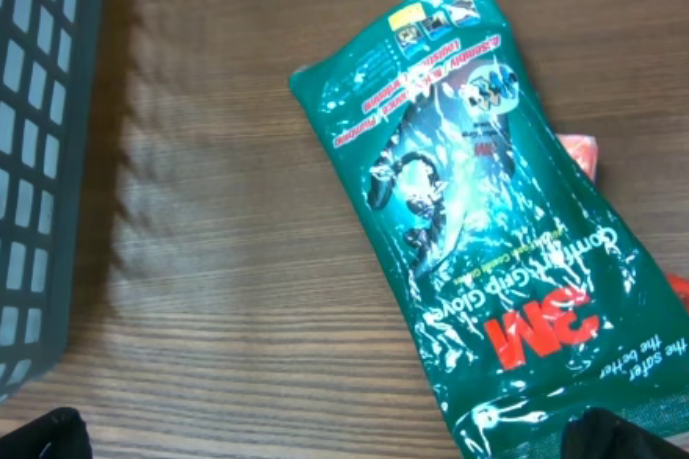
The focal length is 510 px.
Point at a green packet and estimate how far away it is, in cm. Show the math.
Location: (555, 331)
Edges: (406, 316), (598, 195)
Size in the image = sqrt((598 - 406)**2 + (316 - 195)**2) = 227 px
True size ~ 12.5 cm
Distance = focal length * true size / size in the image = 510 * 12.5 / 227 = 28.1 cm
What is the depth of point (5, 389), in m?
0.295
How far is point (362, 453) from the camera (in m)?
0.317
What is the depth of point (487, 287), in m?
0.289
